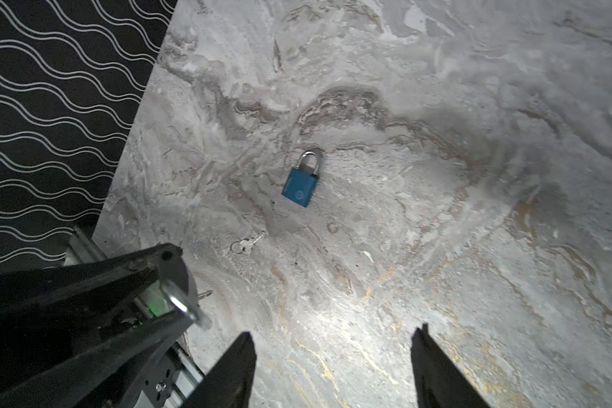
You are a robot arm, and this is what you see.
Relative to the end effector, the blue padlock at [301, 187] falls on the left.
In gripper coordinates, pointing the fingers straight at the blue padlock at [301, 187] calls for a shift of 34mm left and 36mm down.
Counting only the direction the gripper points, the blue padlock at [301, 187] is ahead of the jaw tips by 213mm.
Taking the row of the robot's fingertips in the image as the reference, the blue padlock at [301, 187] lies above it.
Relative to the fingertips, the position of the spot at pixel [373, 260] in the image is higher.
